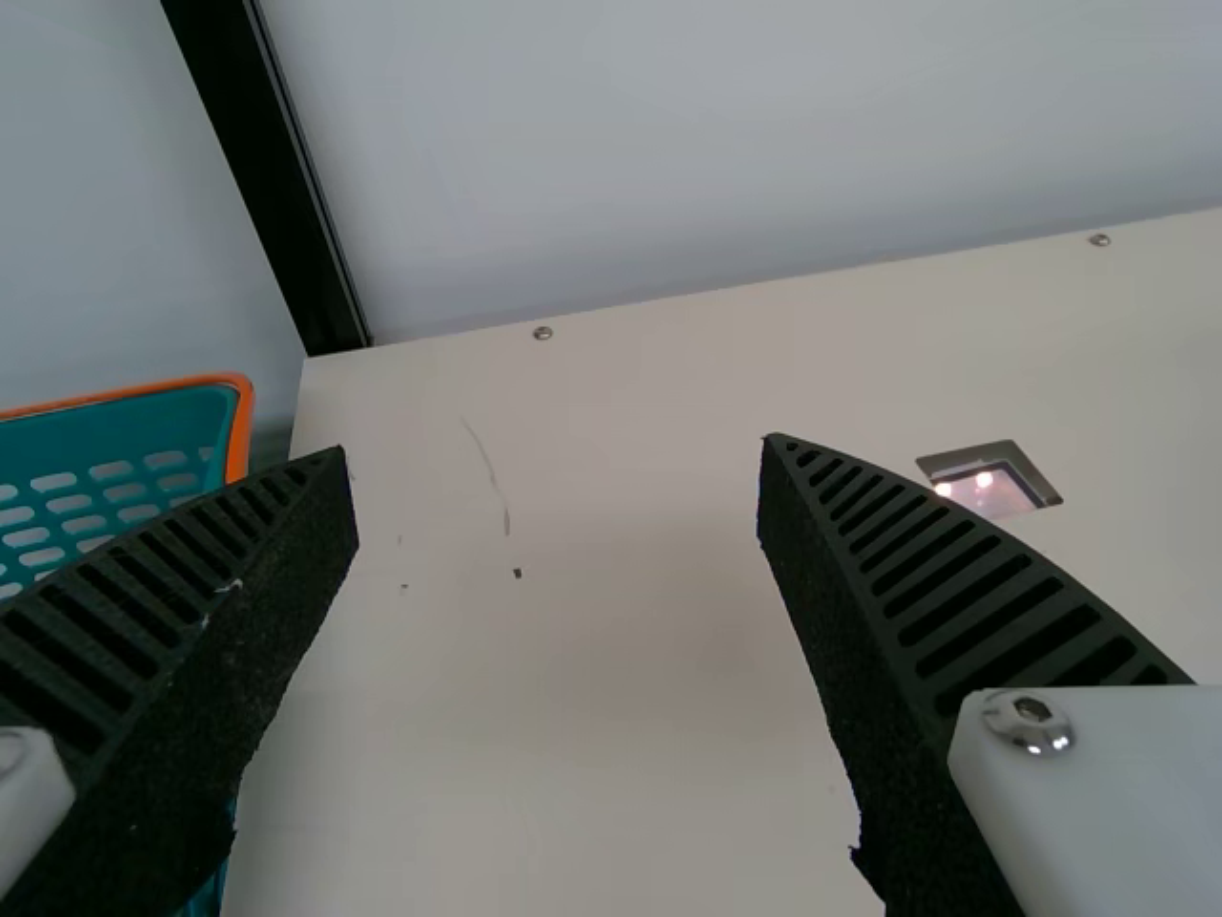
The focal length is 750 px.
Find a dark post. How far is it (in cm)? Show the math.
Position in the image: (270, 174)
Edges: (238, 184), (308, 155)
Apparent span = sqrt((308 - 238)**2 + (184 - 155)**2) = 76 px
True span ~ 4.3 cm
Distance from the camera = focal length * true span / apparent span = 750 * 4.3 / 76 = 42.4 cm
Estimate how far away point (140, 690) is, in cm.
7.8
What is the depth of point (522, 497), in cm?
40.6
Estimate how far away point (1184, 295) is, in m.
0.490
